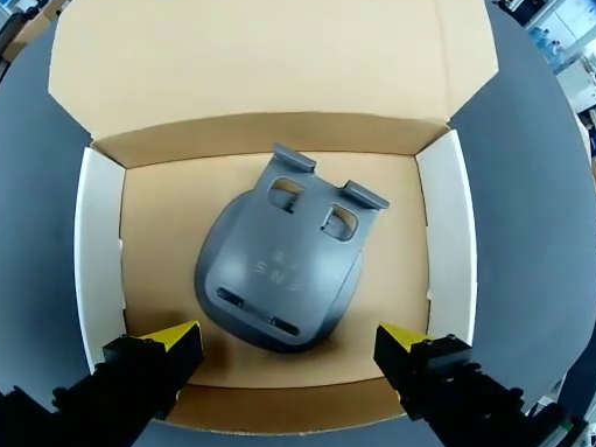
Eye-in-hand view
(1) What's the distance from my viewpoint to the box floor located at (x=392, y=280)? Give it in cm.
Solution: 12.7 cm
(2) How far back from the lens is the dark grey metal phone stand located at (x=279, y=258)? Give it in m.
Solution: 0.109 m
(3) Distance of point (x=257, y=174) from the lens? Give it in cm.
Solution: 13.0 cm
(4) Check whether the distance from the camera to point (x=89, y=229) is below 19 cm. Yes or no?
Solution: yes
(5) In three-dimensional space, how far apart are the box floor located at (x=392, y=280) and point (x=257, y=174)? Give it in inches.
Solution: 3.7 in
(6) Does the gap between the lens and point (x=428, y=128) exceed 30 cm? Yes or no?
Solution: no
